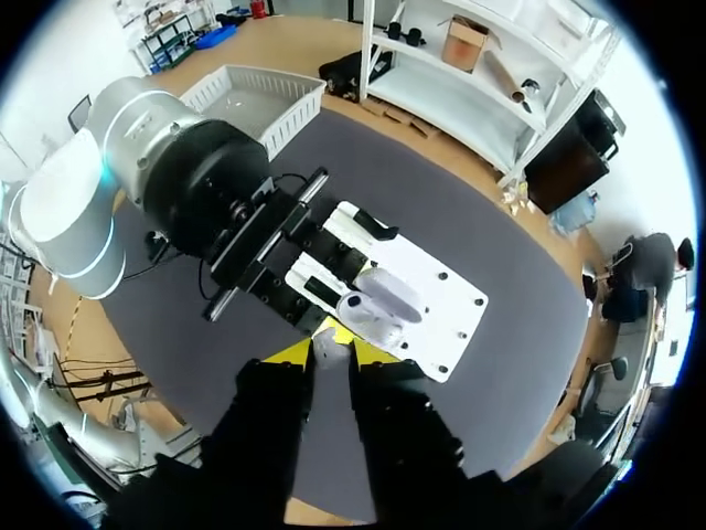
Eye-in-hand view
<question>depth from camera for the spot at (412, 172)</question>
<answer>About 39.1 centimeters from the camera.</answer>
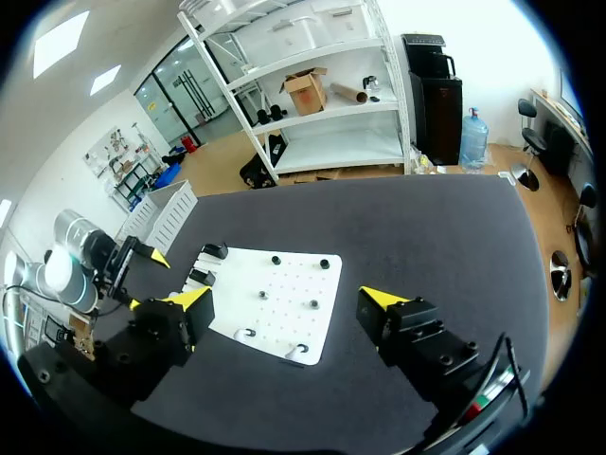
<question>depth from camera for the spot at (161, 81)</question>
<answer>About 274.3 centimeters from the camera.</answer>
